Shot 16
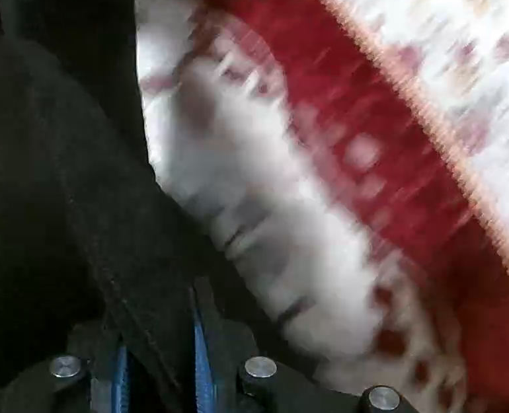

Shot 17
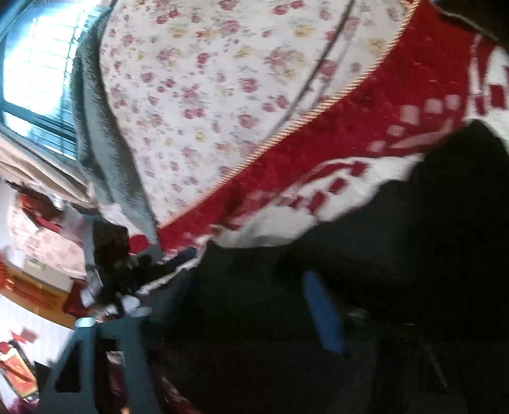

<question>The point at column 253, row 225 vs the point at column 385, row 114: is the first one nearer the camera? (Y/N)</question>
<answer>N</answer>
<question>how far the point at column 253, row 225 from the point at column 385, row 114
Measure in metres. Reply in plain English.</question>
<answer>The real-world distance between the point at column 253, row 225 and the point at column 385, row 114 is approximately 0.220 m.</answer>
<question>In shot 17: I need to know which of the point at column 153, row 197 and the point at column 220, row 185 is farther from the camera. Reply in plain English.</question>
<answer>Between the point at column 153, row 197 and the point at column 220, row 185, the greater distance from the camera belongs to the point at column 153, row 197.</answer>
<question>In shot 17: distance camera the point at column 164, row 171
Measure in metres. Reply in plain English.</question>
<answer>The distance between the lens and the point at column 164, row 171 is 0.471 m.</answer>
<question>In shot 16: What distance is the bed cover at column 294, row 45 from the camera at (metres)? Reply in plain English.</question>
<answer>The depth of the bed cover at column 294, row 45 is 0.342 m.</answer>
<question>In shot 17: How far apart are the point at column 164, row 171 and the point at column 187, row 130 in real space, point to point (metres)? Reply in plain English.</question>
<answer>In the real scene, the point at column 164, row 171 and the point at column 187, row 130 are separated by 0.150 m, point to point.</answer>
